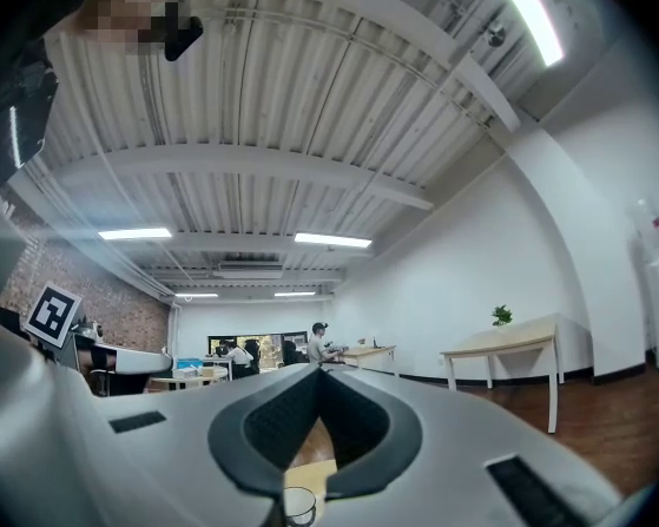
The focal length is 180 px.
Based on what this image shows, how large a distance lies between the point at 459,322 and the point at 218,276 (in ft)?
16.410

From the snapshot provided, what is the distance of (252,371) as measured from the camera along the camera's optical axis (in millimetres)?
3514

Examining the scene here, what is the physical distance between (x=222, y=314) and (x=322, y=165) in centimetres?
477.3

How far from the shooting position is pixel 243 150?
1.547 m

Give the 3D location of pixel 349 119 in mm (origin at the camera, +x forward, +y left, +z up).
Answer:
(1550, -216, 1460)

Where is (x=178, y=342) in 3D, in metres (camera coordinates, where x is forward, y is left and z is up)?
(3.789, 4.240, -2.189)

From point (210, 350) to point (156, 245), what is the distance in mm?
3210

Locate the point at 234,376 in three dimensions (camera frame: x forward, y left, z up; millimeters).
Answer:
(3265, 2138, -2542)

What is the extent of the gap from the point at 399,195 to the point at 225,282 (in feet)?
14.853

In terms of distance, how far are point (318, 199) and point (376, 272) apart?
83.85 inches

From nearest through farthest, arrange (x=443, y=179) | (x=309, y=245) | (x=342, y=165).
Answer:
(x=342, y=165) → (x=443, y=179) → (x=309, y=245)

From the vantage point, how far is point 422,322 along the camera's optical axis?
2747mm

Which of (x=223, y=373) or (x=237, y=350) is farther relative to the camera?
(x=237, y=350)

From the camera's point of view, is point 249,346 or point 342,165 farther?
point 249,346

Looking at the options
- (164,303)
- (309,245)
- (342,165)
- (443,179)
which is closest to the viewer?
(342,165)

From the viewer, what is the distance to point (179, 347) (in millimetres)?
3791

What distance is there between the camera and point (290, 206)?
2609 millimetres

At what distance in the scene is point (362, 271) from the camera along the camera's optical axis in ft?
14.495

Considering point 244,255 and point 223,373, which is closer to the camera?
point 223,373

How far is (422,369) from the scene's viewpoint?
2.618m

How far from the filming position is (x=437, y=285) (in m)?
2.531

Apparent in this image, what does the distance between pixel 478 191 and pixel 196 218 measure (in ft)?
13.389

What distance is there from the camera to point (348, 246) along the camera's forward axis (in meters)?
3.786
